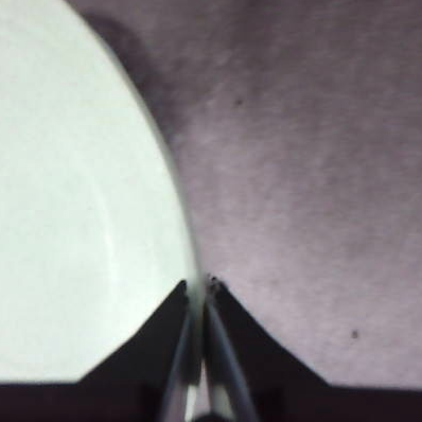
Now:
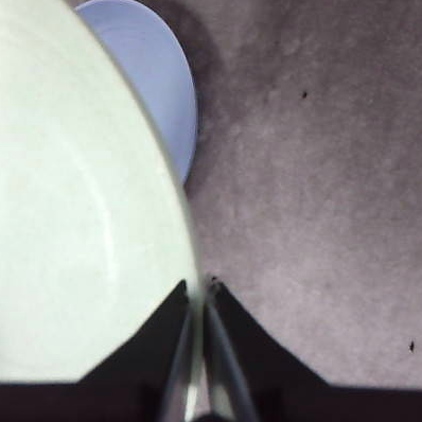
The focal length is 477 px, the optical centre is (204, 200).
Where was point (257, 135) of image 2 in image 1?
[198, 143]
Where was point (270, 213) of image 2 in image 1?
[217, 218]
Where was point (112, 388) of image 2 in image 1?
on the gripper
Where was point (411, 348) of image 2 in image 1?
[354, 336]
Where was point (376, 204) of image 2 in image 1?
[312, 201]
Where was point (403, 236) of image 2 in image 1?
[338, 230]
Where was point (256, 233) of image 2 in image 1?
[204, 238]
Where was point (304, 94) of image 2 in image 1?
[238, 102]
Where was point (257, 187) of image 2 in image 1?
[202, 193]
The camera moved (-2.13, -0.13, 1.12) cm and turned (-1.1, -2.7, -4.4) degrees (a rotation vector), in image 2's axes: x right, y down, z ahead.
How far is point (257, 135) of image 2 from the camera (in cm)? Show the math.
Same point in image 1: (198, 143)
Lens distortion: small
Without the rotation = (198, 143) rotated by (1.1, 2.7, 4.4) degrees = (225, 134)
Parallax in x = 225 - 257 = -32 px
Pixels from centre = 225 - 204 = 21 px
Depth = (focal length · move right - pixels from centre · move ahead) / parallax = (477 · (-2.13) - 21 · 1.12) / (-32) = (-1016.01 - 23.52) / (-32) = -1039.53 / (-32) = 32.5 cm
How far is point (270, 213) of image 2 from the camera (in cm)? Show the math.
Same point in image 1: (217, 218)
Lens distortion: small
Without the rotation = (217, 218) rotated by (1.1, 2.7, 4.4) degrees = (238, 211)
Parallax in x = 238 - 270 = -32 px
Pixels from centre = 238 - 204 = 34 px
Depth = (focal length · move right - pixels from centre · move ahead) / parallax = (477 · (-2.13) - 34 · 1.12) / (-32) = (-1016.01 - 38.08) / (-32) = -1054.09 / (-32) = 32.9 cm
